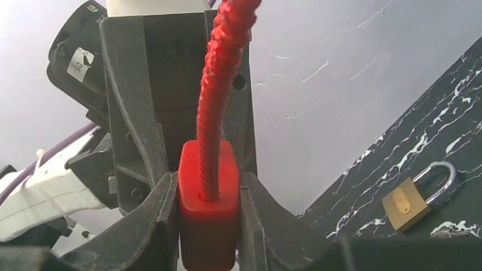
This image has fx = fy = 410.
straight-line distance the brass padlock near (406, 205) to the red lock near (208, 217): 45.9cm
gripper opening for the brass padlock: 4.5cm
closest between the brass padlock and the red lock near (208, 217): The red lock
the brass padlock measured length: 10.1cm
